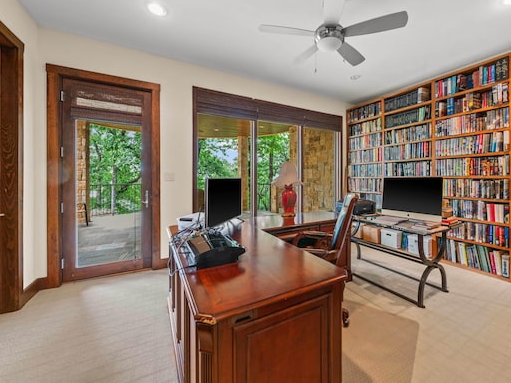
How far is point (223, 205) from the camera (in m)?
1.80
